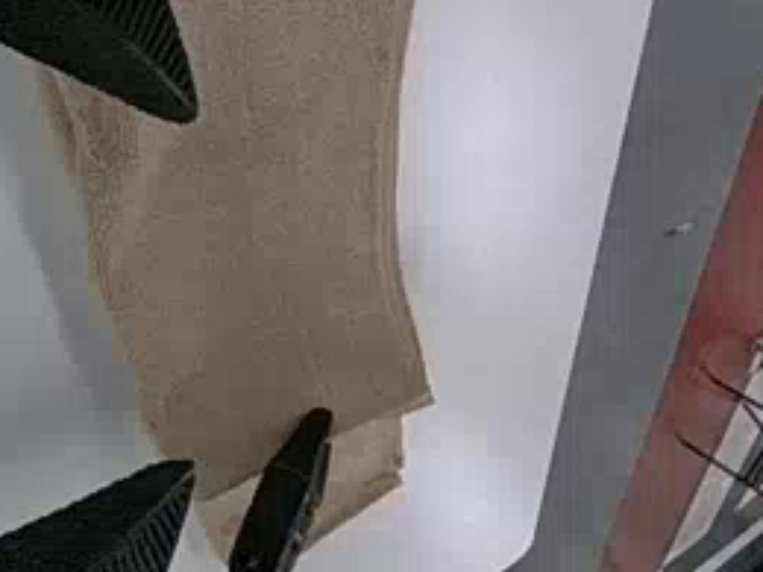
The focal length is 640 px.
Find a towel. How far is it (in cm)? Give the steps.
Pixel: (242, 198)
Endpoints: (93, 233), (395, 225)
Size in pixels = √((395 − 93)² + (233 − 225)²) = 302 px
True size ≈ 16.0 cm
Depth = focal length × true size / size in pixels = 640 × 16.0 / 302 = 33.9 cm
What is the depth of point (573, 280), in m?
0.57
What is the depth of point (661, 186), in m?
2.05
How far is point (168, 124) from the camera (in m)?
0.30
